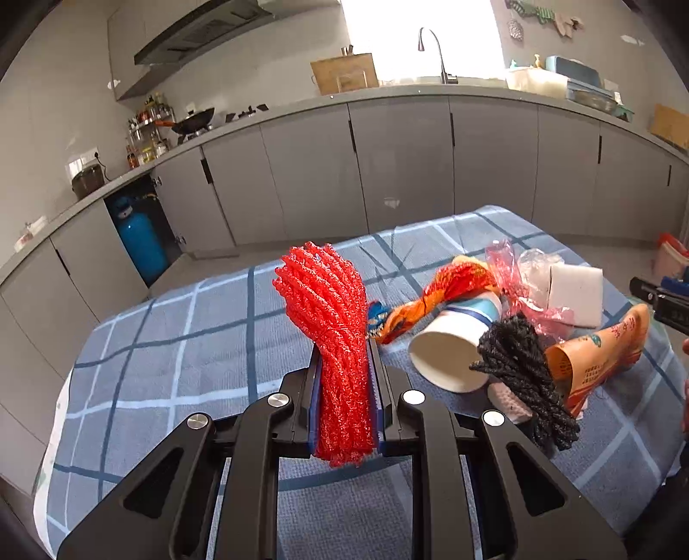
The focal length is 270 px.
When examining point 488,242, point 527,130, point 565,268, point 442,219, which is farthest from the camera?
point 527,130

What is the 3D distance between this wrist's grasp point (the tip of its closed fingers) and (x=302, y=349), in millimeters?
158

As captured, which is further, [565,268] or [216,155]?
[216,155]

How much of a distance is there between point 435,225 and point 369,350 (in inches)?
14.87

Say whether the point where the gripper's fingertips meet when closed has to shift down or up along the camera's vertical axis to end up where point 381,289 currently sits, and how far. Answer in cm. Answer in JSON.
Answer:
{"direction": "up", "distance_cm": 2.7}

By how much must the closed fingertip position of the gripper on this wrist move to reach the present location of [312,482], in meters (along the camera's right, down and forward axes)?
(-0.022, 0.120, 0.033)

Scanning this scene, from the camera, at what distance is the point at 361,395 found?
91mm

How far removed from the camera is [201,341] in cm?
31.2

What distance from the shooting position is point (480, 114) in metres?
0.837

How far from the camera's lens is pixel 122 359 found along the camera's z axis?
295 mm

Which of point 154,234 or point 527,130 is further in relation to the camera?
point 154,234

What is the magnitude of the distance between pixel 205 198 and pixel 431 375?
5.091 ft

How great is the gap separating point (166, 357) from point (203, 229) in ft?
4.722

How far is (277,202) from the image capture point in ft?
4.304

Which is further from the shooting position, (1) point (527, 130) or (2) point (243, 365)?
(1) point (527, 130)

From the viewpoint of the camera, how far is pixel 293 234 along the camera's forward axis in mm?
1419

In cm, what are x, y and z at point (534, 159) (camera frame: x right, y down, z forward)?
(87.2, -55.7, 87.7)

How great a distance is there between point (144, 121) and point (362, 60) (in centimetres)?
169.6

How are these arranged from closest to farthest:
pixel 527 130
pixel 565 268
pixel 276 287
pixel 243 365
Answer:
1. pixel 276 287
2. pixel 565 268
3. pixel 243 365
4. pixel 527 130

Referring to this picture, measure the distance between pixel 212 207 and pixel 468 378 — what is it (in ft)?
5.148

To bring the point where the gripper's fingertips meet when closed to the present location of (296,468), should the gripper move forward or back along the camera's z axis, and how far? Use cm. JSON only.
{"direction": "forward", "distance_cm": 4.4}

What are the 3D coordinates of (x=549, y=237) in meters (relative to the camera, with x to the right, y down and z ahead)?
(0.363, -0.079, 0.357)

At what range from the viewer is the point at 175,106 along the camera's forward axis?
1497 millimetres

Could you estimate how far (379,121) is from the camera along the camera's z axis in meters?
0.968

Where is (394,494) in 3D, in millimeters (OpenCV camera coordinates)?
(38, 153, 146)

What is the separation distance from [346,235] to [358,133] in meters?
0.527

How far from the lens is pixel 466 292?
232 mm
